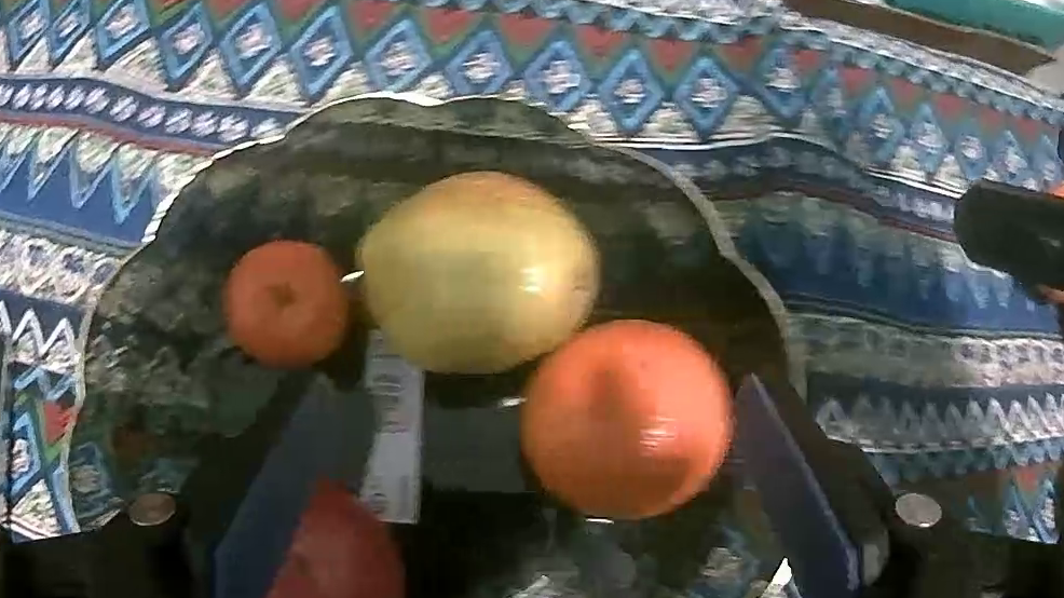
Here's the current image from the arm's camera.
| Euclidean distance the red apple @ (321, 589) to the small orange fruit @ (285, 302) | 9.5 centimetres |
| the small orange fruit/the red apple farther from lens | the small orange fruit |
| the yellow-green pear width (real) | 7.5 centimetres |
